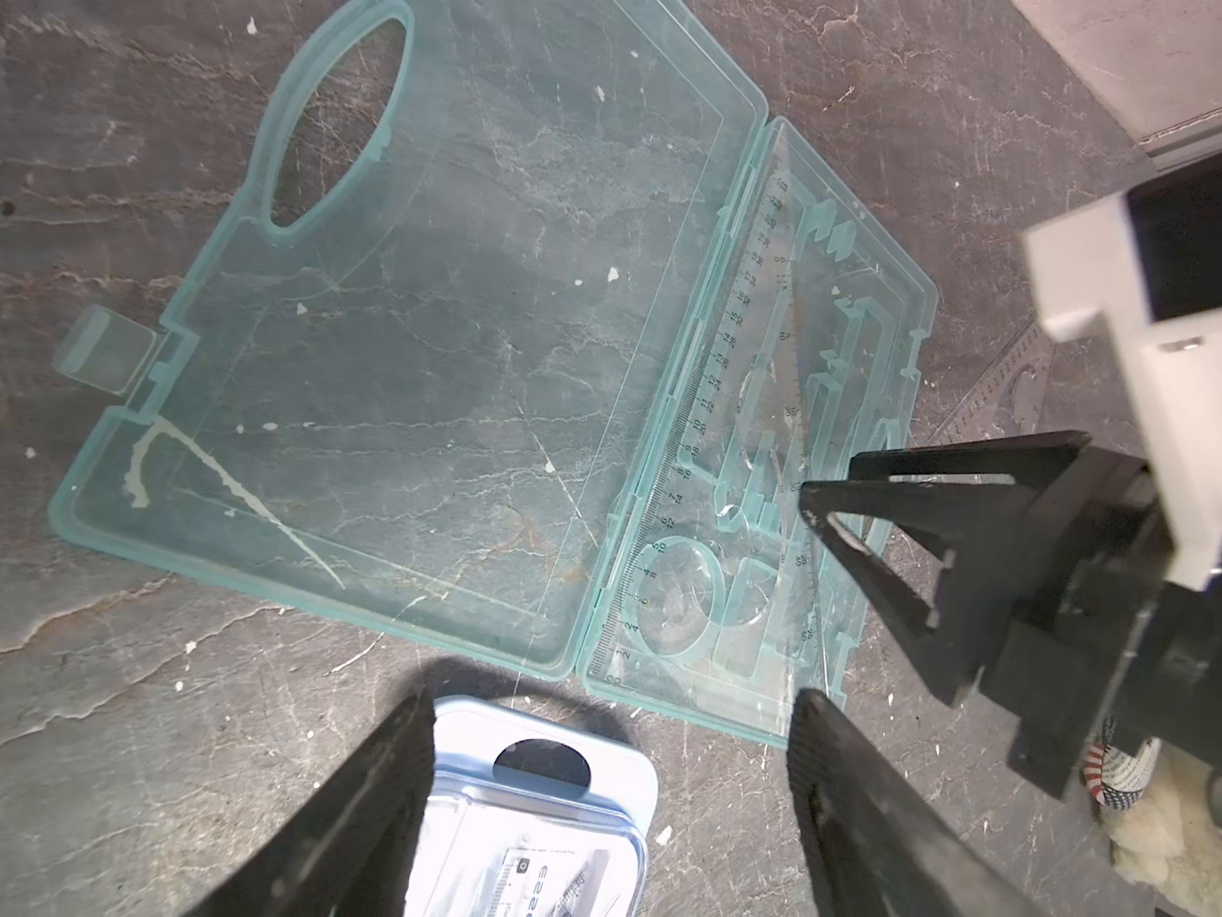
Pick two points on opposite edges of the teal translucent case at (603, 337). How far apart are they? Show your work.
Real size ≈ 33.2 cm
Endpoints: (218, 227), (907, 425)
Size in pixels = √((907 − 218)² + (425 − 227)²) = 717 px
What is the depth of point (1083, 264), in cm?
12.8
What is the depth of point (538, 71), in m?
0.20
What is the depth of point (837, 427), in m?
0.28
